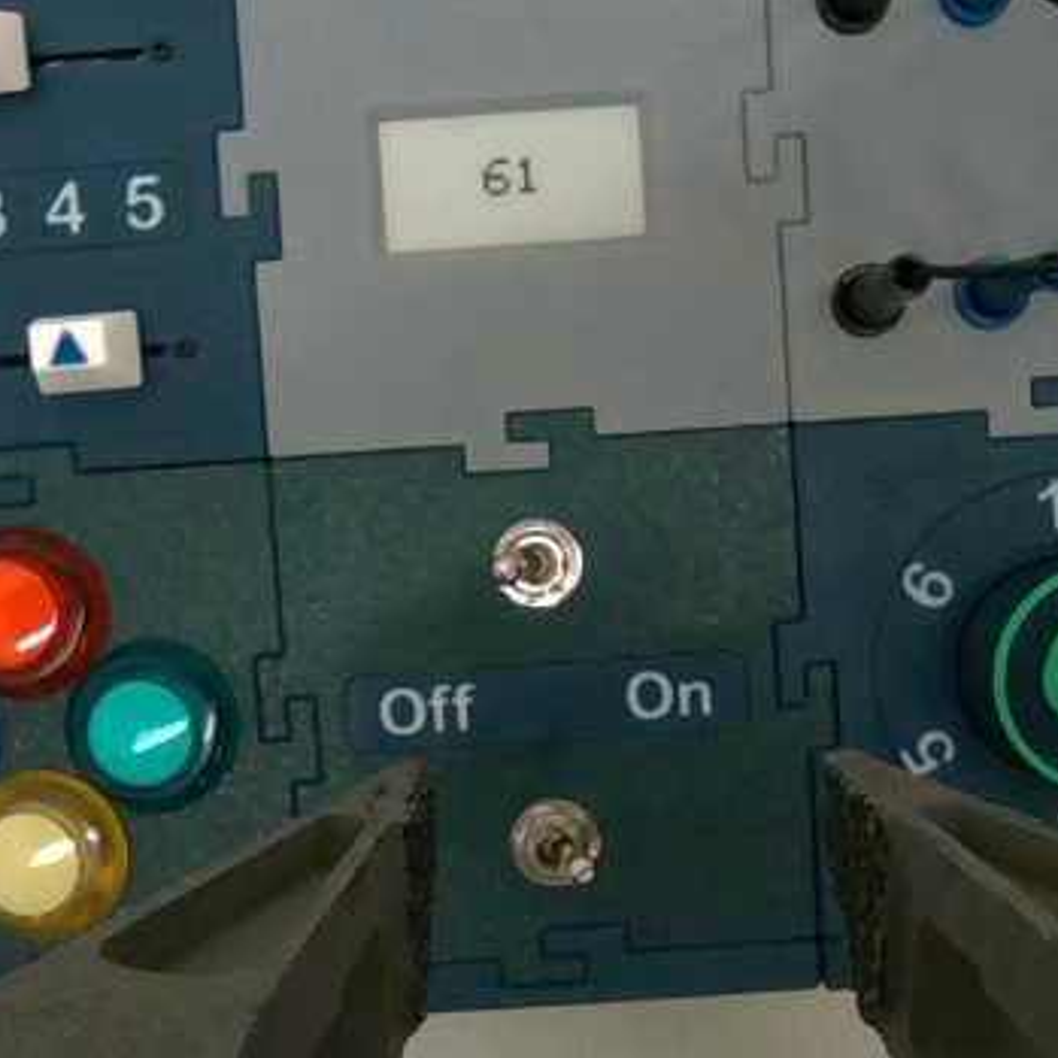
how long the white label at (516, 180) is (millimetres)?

49 mm

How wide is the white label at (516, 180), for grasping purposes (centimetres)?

2.4 cm

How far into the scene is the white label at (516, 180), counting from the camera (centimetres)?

24.7 cm

